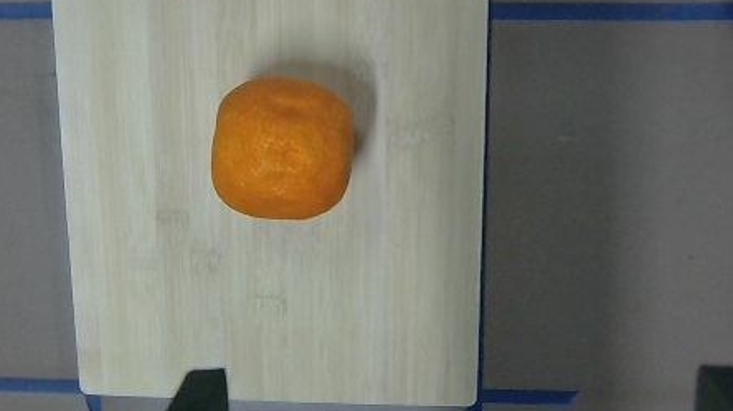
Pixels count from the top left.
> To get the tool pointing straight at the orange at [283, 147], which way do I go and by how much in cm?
Left: 6.4 centimetres; up: 2.1 centimetres.
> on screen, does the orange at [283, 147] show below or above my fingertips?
Above.
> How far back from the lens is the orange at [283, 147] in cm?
35.0 centimetres.
